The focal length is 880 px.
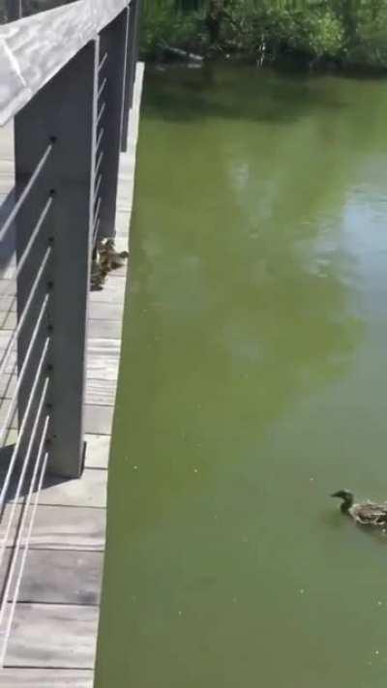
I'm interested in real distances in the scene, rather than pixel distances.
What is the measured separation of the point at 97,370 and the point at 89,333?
18 cm

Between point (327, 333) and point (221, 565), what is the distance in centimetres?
197

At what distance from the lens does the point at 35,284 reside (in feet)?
5.06

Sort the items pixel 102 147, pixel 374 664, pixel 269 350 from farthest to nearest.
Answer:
1. pixel 269 350
2. pixel 102 147
3. pixel 374 664

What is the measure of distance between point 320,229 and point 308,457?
9.68 feet

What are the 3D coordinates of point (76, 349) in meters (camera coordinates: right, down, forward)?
(-0.23, 0.01, 1.72)

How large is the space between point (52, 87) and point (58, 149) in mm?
99

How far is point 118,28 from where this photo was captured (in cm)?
337

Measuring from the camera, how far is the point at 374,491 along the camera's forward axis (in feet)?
11.2

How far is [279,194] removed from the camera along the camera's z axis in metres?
6.91

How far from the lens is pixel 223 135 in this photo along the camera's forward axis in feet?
27.6

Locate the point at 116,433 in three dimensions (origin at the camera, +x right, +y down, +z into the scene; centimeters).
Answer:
(-31, 36, 357)

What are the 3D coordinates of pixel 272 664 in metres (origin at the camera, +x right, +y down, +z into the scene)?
(0.23, 0.95, 2.62)

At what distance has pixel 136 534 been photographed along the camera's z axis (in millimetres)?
3049

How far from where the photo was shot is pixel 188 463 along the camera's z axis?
345 cm

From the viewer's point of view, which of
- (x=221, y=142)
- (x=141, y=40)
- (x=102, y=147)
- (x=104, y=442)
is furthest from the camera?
(x=141, y=40)

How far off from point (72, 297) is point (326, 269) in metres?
3.99

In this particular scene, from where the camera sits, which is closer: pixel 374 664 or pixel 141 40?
pixel 374 664

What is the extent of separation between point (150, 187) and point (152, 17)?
19.0 ft

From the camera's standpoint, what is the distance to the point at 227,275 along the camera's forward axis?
17.2ft

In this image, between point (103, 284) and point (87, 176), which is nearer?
point (87, 176)

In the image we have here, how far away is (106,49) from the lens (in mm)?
3219
